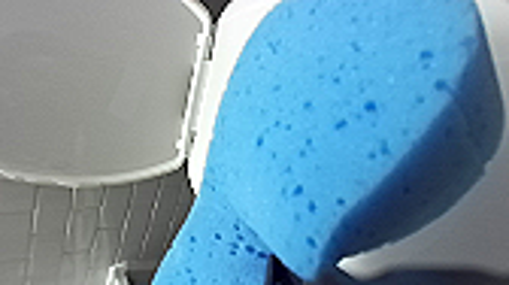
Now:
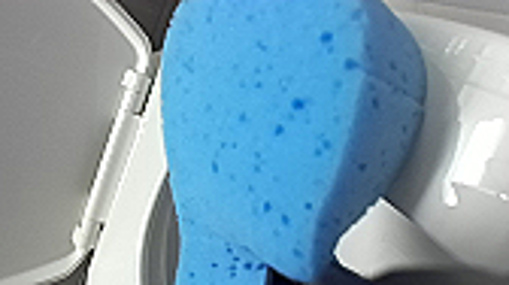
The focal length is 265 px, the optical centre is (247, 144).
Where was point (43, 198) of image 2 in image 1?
[158, 118]
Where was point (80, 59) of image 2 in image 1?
[171, 30]
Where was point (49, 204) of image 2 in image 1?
[161, 123]
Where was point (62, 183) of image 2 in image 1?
[167, 109]
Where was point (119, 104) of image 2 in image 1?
[195, 59]
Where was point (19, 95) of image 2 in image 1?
[143, 54]
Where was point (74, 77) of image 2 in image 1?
[169, 41]
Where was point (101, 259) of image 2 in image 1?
[194, 154]
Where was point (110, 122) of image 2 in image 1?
[190, 69]
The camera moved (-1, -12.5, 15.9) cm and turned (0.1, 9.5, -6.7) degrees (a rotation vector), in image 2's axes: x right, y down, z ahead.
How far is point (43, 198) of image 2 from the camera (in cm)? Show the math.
In image 1: (158, 118)
Lens distortion: small
Without the rotation = (158, 118) rotated by (-0.1, -9.5, 6.7) degrees = (110, 103)
Disparity in y = 103 − 198 = -95 px
Pixels from centre = 103 − 144 = -41 px
Depth = (focal length × move down − pixels from centre × move ahead) ÷ disparity = (265 × (-12.5) − (-41) × 15.9) ÷ (-95) = (-3312.5 − (-651.9)) ÷ (-95) = -2660.6 ÷ (-95) = 28.0 cm
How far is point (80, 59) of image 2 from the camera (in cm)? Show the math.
In image 1: (171, 30)
Lens distortion: small
Without the rotation = (171, 30) rotated by (-0.1, -9.5, 6.7) degrees = (136, 12)
Disparity in x = 136 − 80 = 56 px
Pixels from centre = 136 − 247 = -111 px
Depth = (focal length × move right − pixels from centre × move ahead) ÷ disparity = (265 × (-1) − (-111) × 15.9) ÷ 56 = (-265 − (-1764.9)) ÷ 56 = 1499.9 ÷ 56 = 26.8 cm
